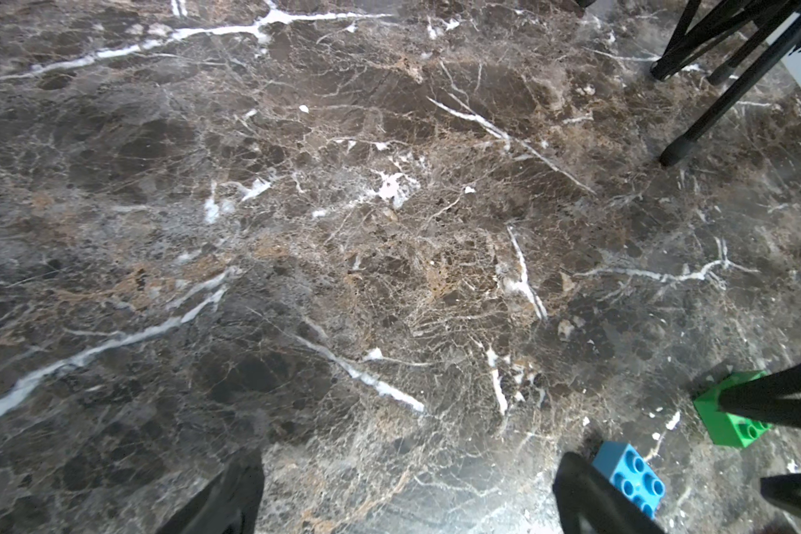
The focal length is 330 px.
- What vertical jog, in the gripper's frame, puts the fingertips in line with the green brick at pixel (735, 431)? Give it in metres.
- 0.105 m down
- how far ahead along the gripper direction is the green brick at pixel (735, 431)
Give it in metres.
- 0.099 m
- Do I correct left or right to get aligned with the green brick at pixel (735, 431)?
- right
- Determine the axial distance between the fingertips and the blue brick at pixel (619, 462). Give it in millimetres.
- 68 mm
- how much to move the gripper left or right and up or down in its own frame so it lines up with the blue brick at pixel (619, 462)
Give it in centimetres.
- 13.2 cm to the right and 9.3 cm down
